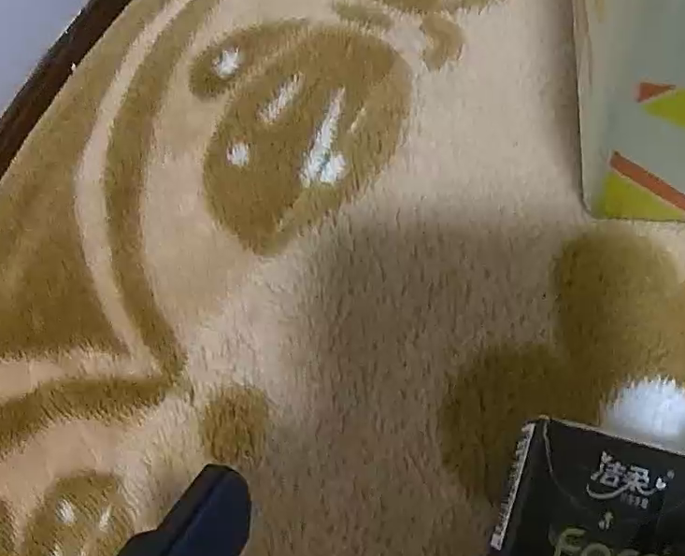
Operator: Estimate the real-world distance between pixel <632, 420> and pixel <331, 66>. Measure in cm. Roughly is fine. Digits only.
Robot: 16
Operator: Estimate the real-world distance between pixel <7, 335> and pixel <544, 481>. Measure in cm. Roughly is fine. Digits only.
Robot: 21
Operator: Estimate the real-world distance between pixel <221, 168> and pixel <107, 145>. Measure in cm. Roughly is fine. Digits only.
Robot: 7
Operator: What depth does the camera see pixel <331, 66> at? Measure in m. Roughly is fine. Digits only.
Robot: 0.21
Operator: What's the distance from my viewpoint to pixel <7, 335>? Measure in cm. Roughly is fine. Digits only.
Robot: 21
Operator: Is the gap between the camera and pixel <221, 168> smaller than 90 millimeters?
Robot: No
